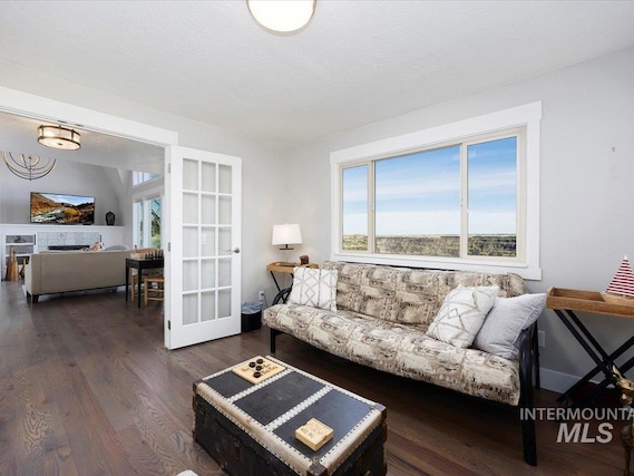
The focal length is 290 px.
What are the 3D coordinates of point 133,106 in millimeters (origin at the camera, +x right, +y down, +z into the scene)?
(-1750, -1248, 2613)

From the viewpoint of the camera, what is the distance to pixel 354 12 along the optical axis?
5.29ft

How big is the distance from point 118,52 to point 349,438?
8.70 ft

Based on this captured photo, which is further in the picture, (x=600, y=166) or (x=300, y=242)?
(x=300, y=242)

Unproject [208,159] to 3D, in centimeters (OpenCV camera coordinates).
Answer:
(-122, -87, 312)

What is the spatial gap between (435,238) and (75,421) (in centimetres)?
317

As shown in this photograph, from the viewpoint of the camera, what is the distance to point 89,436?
5.18 feet

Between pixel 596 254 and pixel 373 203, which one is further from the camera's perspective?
pixel 373 203

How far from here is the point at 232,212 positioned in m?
3.36

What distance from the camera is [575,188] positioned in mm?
2203

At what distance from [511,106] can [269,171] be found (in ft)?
8.81

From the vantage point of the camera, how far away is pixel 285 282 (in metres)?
3.97

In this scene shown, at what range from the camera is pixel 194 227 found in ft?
10.1

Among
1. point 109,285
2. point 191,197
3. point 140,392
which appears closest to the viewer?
point 140,392

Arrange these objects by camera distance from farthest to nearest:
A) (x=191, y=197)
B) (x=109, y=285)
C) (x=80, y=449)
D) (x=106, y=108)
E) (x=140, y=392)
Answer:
(x=109, y=285), (x=191, y=197), (x=106, y=108), (x=140, y=392), (x=80, y=449)

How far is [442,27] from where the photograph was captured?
1752 mm

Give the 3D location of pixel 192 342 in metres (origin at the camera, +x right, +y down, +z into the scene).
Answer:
(-1.34, 1.11, 2.97)

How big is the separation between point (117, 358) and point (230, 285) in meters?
1.27

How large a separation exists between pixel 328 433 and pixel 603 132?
8.66 feet

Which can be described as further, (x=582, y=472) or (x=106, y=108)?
(x=106, y=108)

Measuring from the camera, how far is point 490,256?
8.58 ft

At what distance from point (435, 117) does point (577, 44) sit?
1014 mm

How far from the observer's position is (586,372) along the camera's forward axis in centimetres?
218
